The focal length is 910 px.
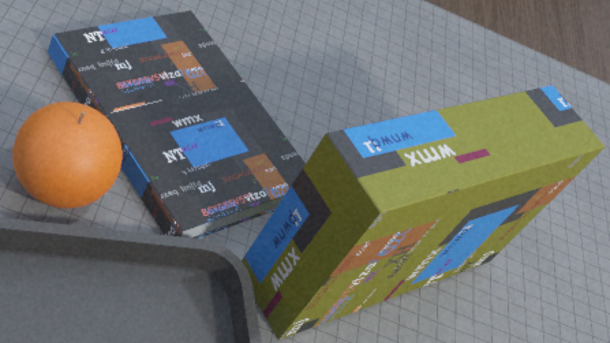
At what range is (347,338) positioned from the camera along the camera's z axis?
64.9 cm

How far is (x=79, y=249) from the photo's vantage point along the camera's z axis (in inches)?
23.07

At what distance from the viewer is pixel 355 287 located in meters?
0.616

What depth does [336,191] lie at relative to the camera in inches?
21.52

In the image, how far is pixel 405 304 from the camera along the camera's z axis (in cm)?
69.3

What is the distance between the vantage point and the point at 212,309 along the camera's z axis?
612 mm

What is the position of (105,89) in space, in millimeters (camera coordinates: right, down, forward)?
(-150, -61, 672)

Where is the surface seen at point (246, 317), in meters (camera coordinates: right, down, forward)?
(-0.038, 0.095, 0.591)

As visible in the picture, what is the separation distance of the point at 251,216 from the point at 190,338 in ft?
0.402

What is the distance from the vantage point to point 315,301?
59.4 cm

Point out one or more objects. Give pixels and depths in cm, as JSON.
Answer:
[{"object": "book", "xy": [180, 122], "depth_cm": 68.4}, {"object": "box", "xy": [412, 204], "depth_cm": 53.8}]

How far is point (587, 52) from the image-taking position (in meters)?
2.317
